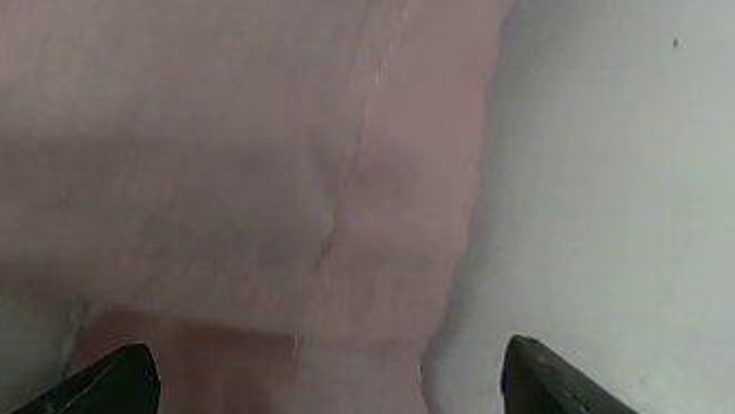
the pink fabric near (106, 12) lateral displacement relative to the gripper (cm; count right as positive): -4.4
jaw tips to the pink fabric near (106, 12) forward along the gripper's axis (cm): 6.6
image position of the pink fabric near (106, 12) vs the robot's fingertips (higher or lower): higher
